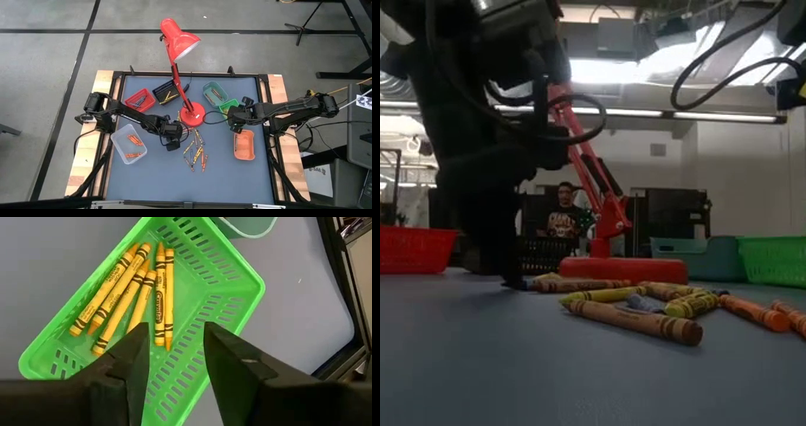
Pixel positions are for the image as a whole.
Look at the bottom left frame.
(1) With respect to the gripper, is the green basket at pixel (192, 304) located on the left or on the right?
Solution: right
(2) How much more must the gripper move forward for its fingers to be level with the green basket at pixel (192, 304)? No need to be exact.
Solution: approx. 4 inches
